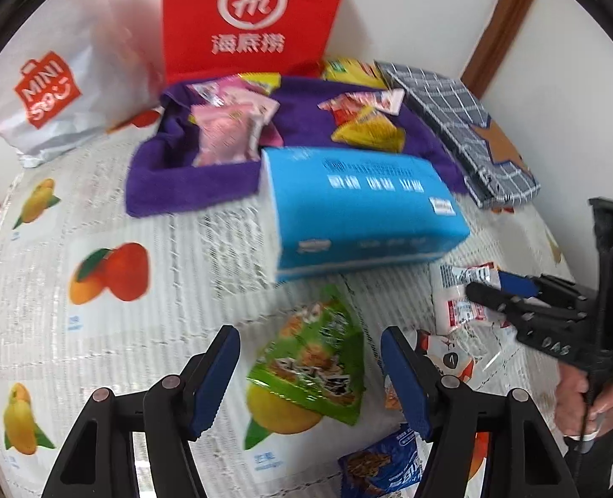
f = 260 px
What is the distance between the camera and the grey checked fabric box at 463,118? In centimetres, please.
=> 39.9 centimeters.
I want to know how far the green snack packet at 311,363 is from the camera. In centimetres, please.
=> 13.2 centimeters.
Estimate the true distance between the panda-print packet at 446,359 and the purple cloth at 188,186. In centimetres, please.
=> 21.5 centimeters.
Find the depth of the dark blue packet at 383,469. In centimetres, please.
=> 10.9 centimeters.
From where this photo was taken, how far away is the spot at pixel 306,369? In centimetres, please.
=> 13.2 centimeters.
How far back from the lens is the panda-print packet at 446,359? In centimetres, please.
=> 12.0 centimeters.
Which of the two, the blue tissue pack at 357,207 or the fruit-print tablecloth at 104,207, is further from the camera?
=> The fruit-print tablecloth.
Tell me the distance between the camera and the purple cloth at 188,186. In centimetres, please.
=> 18.7 centimeters.
